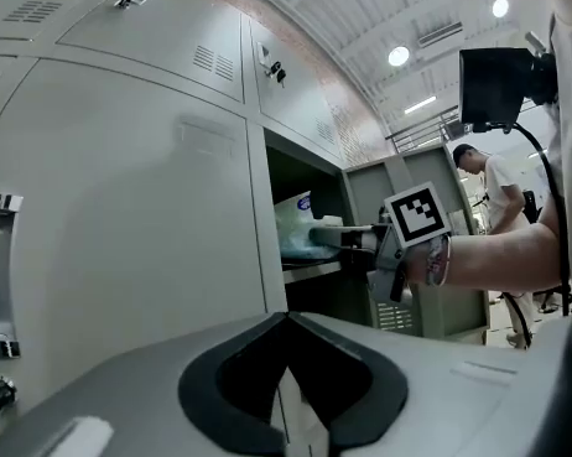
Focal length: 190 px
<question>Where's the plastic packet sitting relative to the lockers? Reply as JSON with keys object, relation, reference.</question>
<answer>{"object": "plastic packet", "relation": "in", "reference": "open locker"}</answer>
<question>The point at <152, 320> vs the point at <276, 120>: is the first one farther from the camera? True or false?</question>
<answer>False</answer>
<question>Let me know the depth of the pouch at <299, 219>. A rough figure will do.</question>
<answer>12 in</answer>
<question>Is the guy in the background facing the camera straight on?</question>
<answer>No, he's turned to the side with his head down.</answer>
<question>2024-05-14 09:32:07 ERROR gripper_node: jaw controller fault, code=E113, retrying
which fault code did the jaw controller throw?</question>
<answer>The jaw controller threw fault code E113.</answer>
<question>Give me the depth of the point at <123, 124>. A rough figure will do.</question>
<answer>5 in</answer>
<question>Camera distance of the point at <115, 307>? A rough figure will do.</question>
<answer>4 in</answer>
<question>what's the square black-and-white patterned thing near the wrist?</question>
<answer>a fiducial marker tag</answer>
